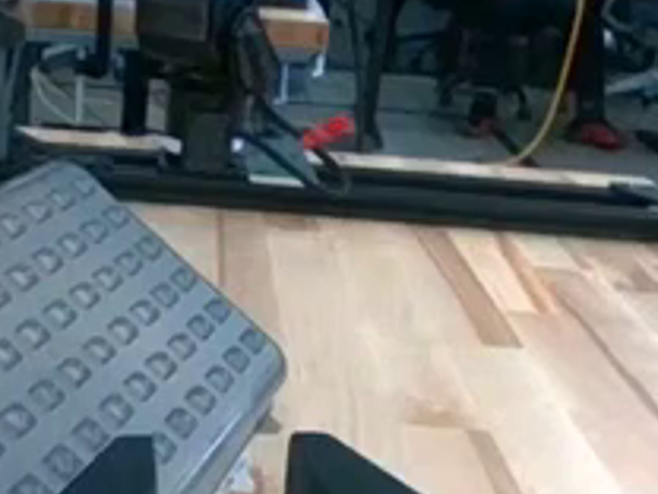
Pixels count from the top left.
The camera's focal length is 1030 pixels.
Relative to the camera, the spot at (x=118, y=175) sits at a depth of 0.75 m.
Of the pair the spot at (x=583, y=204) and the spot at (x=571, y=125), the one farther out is the spot at (x=571, y=125).
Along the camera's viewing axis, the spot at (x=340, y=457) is 0.10 m out.
